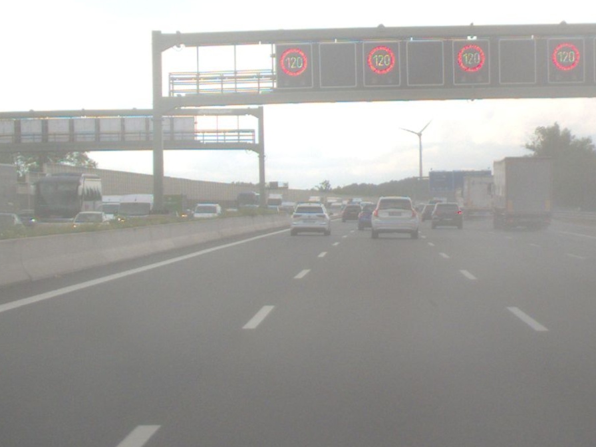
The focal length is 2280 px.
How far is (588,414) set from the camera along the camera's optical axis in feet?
53.5

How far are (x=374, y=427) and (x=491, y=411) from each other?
5.80 ft

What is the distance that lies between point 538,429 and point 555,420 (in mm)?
756

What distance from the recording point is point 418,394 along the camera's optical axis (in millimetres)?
17957

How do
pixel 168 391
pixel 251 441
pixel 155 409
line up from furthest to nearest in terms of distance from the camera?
pixel 168 391, pixel 155 409, pixel 251 441

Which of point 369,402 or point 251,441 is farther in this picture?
point 369,402

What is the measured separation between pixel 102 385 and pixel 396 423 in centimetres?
403

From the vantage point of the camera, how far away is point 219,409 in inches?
657

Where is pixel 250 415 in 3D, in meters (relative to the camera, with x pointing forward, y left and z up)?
(16.26, 0.34, -1.36)

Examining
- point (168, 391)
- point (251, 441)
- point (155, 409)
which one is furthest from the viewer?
point (168, 391)

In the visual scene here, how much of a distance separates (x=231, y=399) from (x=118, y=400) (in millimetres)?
864

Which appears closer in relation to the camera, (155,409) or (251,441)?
(251,441)

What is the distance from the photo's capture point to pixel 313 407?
16948mm

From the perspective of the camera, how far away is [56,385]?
1889 cm

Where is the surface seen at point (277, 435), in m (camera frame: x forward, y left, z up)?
(14.86, 0.14, -1.37)

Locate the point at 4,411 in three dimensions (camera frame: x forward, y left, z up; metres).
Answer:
(16.65, 2.13, -1.36)

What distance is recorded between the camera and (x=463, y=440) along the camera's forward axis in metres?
14.6

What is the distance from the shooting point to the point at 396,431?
15115 millimetres

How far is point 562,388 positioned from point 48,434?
5.39 metres

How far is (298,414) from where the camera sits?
53.5 feet

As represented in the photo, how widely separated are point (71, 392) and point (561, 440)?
495 cm

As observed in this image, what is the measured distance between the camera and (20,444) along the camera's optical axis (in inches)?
561
